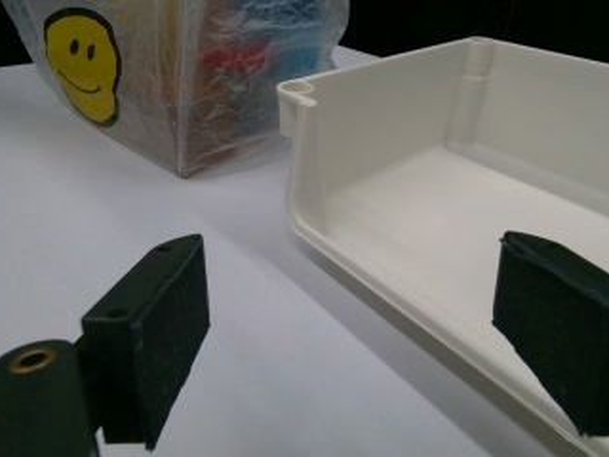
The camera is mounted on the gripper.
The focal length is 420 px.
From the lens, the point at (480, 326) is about 19.2 centimetres away.
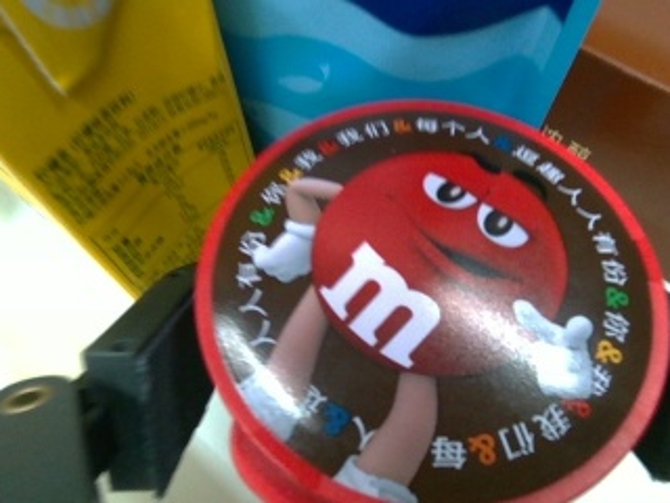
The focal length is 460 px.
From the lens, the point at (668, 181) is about 11.7 centimetres away.
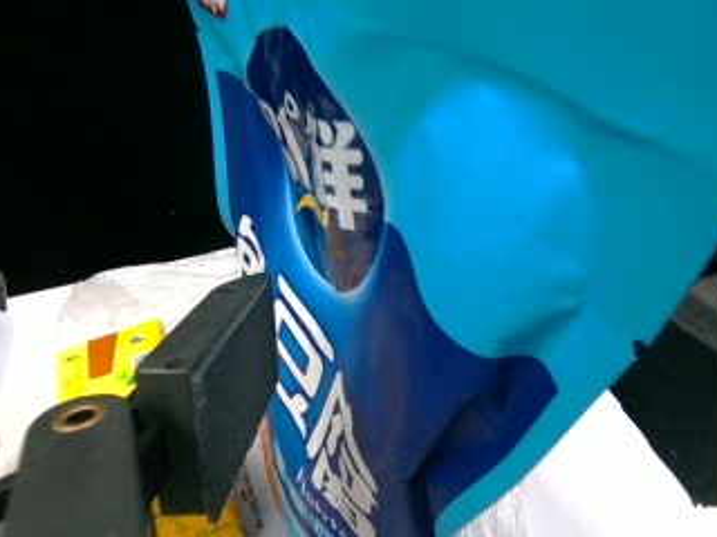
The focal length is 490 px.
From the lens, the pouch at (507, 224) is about 6.5 centimetres away.
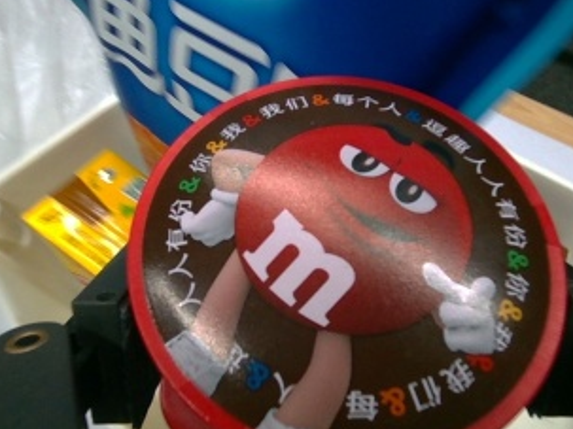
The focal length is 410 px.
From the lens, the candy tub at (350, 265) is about 6.7 centimetres away.
